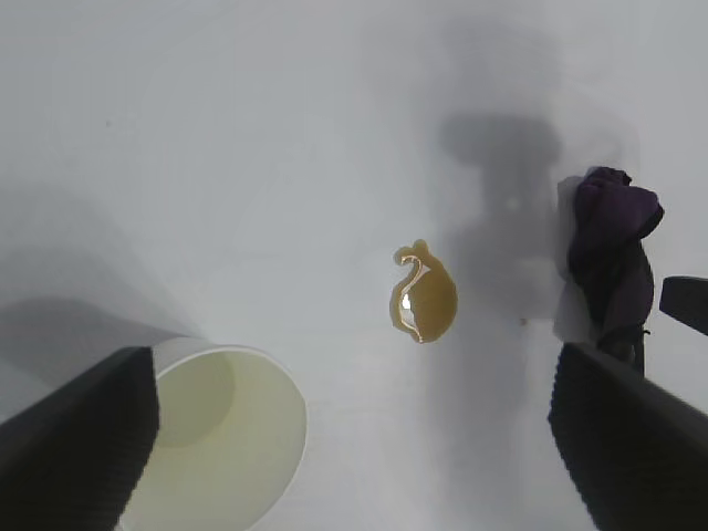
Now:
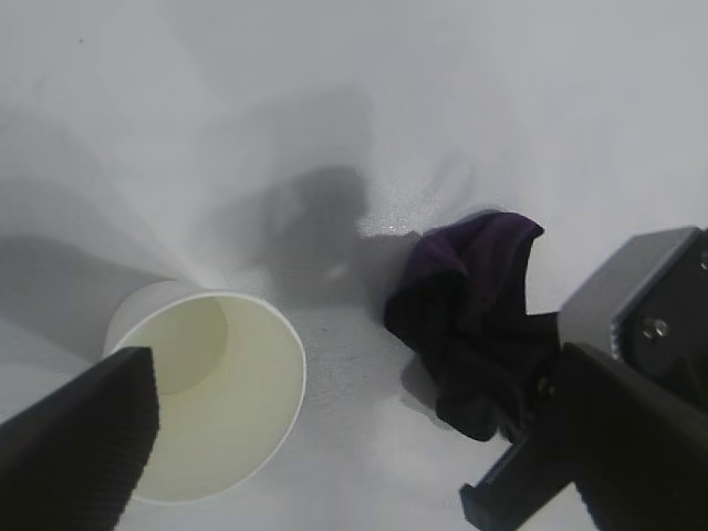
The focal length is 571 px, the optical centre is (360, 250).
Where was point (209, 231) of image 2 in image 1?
[219, 290]
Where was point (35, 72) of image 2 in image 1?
[65, 150]
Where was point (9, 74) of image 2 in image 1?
[41, 153]
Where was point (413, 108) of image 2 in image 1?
[408, 172]
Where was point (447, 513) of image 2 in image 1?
out of view
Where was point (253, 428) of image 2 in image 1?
[259, 478]
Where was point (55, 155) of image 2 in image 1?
[80, 223]
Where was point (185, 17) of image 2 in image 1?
[199, 98]
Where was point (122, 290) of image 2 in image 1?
hidden
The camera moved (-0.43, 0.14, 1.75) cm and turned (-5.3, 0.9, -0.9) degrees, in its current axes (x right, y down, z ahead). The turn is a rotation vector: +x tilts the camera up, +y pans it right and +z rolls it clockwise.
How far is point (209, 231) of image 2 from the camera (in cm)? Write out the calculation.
In image 1: (219, 290)
Lens distortion: small
With the camera's turn undone = (219, 290) rotated by (5.3, -0.9, 0.9) degrees = (210, 235)
Shift in y = 235 − 231 = 4 px, too small to triangulate
Estimated depth ≈ 25.9 cm
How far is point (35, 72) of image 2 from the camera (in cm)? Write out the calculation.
In image 1: (65, 150)
Lens distortion: small
With the camera's turn undone = (65, 150) rotated by (5.3, -0.9, 0.9) degrees = (49, 89)
Shift in y = 89 − 72 = 17 px
Pixels from centre = 89 − 250 = -161 px
Depth = (focal length × move down − pixels from centre × move ahead) ÷ shift = (571 × 0.14 − (-161) × 1.75) ÷ 17 = (79.94 − (-281.75)) ÷ 17 = 361.69 ÷ 17 = 21.3 cm
